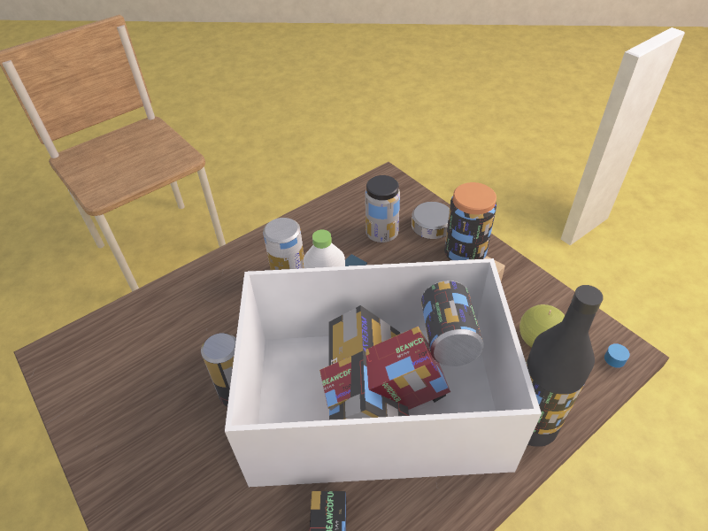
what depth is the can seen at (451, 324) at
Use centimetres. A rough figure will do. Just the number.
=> 74
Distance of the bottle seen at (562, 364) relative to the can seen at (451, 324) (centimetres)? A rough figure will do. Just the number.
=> 15
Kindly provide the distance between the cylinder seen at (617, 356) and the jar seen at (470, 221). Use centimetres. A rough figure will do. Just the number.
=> 33
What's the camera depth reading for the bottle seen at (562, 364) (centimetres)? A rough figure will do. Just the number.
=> 66
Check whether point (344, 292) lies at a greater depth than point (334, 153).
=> No
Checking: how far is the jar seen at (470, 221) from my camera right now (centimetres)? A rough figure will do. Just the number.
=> 97
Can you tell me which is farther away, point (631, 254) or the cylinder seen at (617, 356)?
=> point (631, 254)
